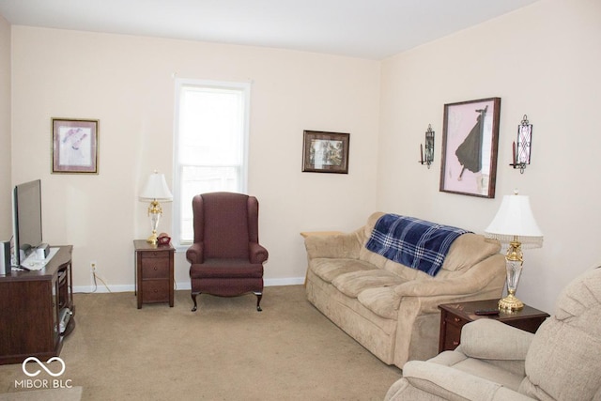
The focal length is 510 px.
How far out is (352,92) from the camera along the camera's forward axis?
5.91 m

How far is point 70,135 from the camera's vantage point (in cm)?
504

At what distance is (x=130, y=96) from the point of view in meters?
5.17

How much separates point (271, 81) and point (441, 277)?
2898 mm

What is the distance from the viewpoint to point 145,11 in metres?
4.25

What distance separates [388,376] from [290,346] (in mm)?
844

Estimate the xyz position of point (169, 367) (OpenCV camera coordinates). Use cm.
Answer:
(-90, 115, 349)

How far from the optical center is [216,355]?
147 inches

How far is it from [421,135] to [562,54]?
1781 mm

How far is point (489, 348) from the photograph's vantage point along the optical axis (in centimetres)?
253

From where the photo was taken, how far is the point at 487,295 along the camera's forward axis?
12.0 feet

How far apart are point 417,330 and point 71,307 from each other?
9.62 ft

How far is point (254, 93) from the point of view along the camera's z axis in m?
5.54

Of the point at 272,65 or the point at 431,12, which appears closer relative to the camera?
the point at 431,12

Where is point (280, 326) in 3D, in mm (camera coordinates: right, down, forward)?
(-176, 1098, 4410)

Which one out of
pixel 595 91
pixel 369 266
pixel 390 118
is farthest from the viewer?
pixel 390 118

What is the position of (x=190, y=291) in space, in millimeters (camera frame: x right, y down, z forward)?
(-1182, 976, 5418)

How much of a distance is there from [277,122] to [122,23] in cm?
186

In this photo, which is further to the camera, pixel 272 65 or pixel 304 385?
pixel 272 65

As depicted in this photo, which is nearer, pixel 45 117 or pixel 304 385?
pixel 304 385

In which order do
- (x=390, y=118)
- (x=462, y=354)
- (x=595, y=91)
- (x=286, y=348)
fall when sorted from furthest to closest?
1. (x=390, y=118)
2. (x=286, y=348)
3. (x=595, y=91)
4. (x=462, y=354)

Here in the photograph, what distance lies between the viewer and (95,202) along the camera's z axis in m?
5.16

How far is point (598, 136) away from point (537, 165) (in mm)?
512
